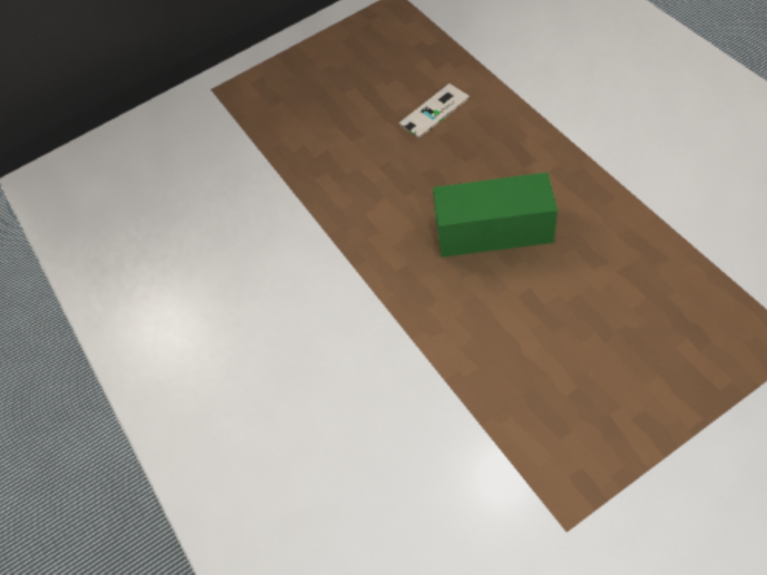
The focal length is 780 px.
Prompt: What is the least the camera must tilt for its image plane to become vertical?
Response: 57 deg.

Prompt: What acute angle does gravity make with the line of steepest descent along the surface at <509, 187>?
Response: 90 deg.

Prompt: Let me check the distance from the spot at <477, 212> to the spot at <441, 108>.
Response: 211mm.

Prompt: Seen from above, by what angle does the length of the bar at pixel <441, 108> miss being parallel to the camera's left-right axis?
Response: 43 deg.

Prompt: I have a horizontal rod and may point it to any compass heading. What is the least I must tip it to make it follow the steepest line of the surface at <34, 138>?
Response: 90 deg.

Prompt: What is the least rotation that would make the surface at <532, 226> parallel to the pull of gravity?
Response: 0 deg.

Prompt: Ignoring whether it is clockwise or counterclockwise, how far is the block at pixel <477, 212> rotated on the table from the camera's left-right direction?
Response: 4 deg.

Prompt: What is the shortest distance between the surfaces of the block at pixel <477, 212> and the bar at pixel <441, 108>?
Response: 123mm.

